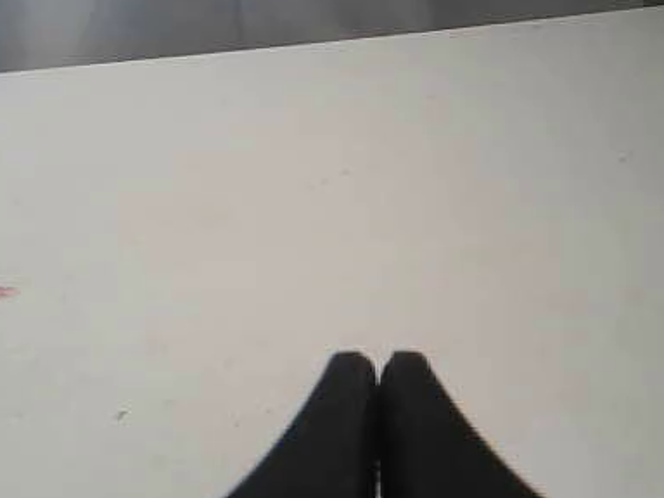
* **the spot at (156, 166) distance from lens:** 541 mm
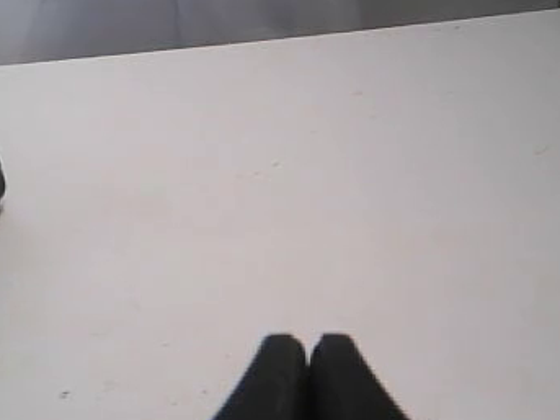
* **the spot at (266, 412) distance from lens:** 91 mm
